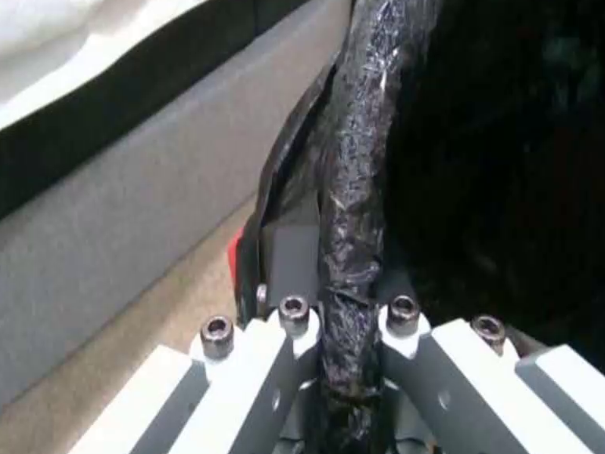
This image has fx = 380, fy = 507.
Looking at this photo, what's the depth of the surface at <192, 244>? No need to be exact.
Estimated at 57 centimetres.
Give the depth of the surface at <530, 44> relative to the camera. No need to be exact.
It's about 17 centimetres away.
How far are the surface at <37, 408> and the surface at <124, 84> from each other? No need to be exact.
It's about 29 centimetres.
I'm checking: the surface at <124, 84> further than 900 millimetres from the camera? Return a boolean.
false
